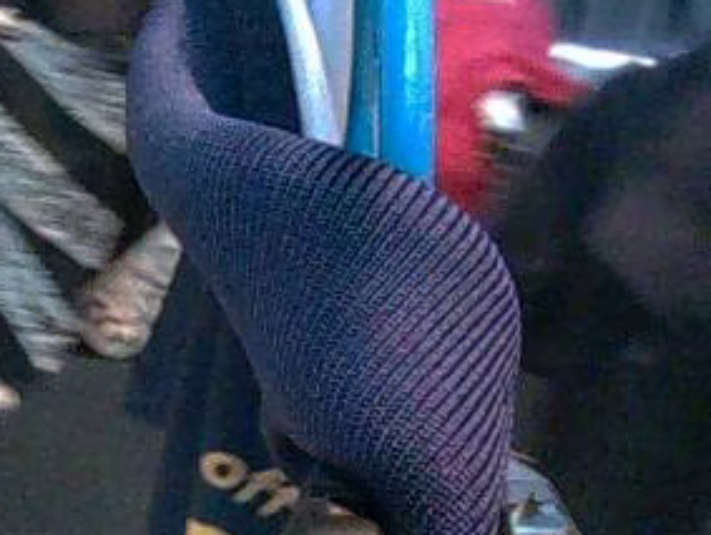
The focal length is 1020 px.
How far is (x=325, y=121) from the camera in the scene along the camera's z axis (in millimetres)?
109

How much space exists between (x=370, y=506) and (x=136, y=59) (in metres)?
0.073

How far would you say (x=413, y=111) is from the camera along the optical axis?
0.340ft

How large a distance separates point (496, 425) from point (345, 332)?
0.046ft

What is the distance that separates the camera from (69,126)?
0.524 m

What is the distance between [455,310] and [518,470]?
0.014 metres

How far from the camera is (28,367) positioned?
0.555 metres

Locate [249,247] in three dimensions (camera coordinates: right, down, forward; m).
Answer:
(-0.010, -0.002, 0.092)

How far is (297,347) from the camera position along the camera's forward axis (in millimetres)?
86

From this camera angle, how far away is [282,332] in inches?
3.44

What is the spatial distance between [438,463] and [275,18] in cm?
6.0

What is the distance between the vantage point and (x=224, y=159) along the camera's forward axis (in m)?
0.095

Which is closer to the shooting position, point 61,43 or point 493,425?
point 493,425

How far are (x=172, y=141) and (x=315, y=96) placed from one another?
0.053 ft

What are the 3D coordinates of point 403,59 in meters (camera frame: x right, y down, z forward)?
(0.005, -0.021, 0.105)

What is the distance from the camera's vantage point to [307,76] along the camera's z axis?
11.1cm

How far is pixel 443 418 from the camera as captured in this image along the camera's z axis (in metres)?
0.079

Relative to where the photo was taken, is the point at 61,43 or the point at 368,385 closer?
the point at 368,385

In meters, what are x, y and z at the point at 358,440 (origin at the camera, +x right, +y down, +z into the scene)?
(0.000, 0.014, 0.079)
